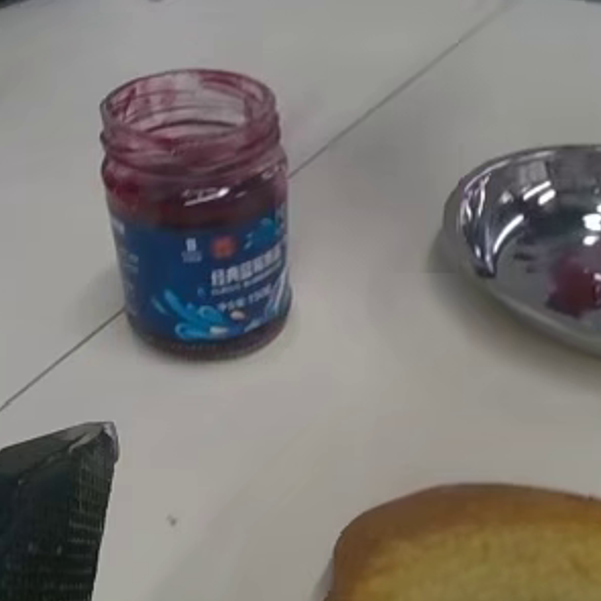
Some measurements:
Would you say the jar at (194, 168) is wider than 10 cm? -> No.
